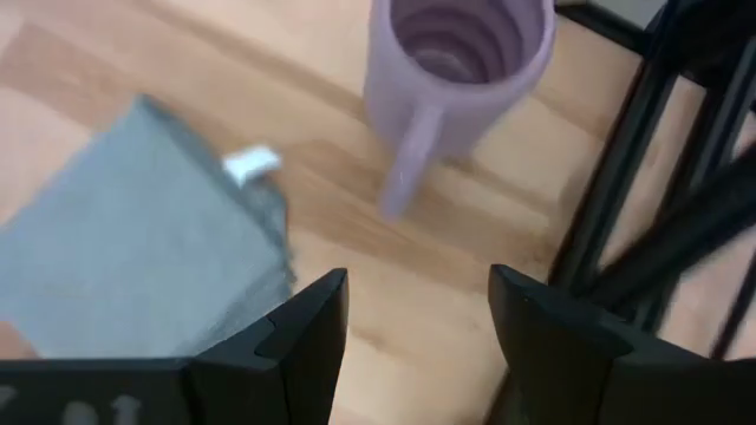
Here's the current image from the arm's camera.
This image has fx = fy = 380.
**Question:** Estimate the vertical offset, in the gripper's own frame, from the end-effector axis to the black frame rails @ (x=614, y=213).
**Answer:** 33 mm down

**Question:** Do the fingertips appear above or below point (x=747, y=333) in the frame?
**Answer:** Above

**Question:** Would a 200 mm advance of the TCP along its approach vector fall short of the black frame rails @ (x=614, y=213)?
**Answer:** No

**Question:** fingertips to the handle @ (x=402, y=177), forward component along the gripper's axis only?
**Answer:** ~81 mm

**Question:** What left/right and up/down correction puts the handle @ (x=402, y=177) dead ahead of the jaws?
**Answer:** 1 mm to the left, then 11 mm up

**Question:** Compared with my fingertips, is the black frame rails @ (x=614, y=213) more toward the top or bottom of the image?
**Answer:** Top

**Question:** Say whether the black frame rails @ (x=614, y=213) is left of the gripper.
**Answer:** No

